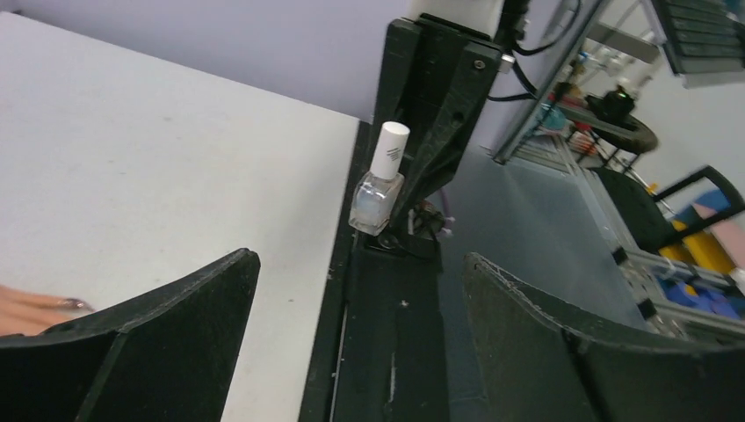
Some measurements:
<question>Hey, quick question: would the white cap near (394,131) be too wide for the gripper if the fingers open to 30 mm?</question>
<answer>Nope.</answer>
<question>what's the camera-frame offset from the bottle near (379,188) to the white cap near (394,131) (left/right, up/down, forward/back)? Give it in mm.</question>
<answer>8 mm right, 30 mm up, 18 mm back.</answer>
